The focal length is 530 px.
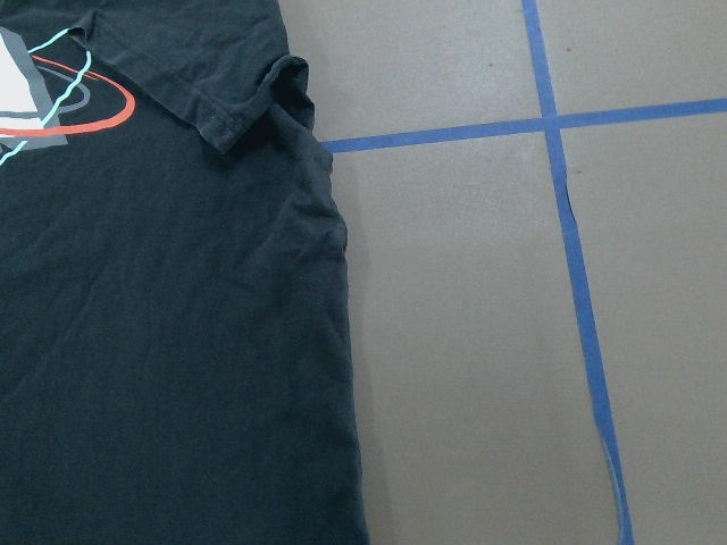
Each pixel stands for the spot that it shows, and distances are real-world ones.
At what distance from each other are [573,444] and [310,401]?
0.488 ft

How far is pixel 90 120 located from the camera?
388mm

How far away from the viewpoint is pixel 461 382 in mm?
305

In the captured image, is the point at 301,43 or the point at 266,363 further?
the point at 301,43

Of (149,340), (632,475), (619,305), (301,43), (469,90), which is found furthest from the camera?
(301,43)

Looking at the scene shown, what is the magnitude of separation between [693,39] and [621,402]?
0.25 metres

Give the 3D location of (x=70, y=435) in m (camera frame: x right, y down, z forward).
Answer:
(-0.179, 0.100, 0.318)

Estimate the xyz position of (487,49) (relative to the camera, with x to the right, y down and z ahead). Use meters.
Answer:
(0.087, -0.158, 0.373)

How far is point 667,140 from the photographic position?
1.105ft

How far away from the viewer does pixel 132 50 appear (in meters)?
0.40

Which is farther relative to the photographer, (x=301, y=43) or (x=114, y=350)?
(x=301, y=43)

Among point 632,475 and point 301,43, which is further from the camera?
point 301,43

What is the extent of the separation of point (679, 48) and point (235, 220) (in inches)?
12.74

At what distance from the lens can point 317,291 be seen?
1.079 feet

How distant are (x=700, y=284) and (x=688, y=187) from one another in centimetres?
6.3

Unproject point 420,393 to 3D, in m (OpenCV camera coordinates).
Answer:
(0.033, 0.072, 0.306)

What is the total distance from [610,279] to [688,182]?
8.3 cm

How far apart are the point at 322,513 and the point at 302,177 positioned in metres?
0.20

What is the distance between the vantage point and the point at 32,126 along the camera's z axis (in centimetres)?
39.2

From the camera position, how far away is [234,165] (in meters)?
0.36

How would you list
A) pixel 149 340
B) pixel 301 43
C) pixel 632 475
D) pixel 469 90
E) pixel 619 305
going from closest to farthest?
pixel 632 475
pixel 619 305
pixel 149 340
pixel 469 90
pixel 301 43

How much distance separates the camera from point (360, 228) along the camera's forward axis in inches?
13.54

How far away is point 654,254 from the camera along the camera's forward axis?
31.5 cm
